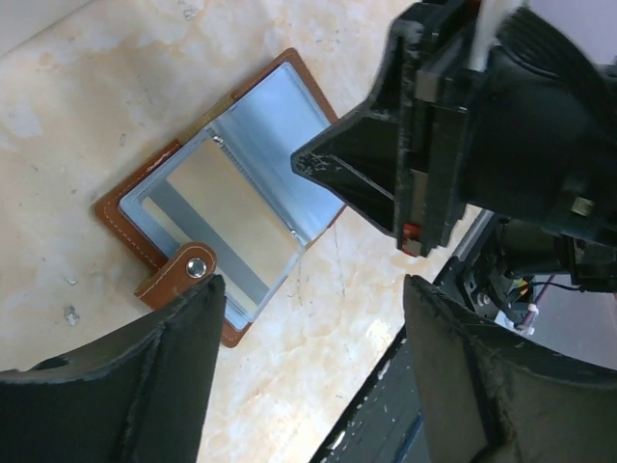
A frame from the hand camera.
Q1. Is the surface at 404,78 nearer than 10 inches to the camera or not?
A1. yes

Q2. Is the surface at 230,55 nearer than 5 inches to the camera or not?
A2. no

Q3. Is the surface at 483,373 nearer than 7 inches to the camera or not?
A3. yes

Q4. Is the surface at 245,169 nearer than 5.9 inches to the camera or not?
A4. no

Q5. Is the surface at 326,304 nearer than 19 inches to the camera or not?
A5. yes

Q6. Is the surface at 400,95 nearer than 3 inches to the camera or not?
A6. no

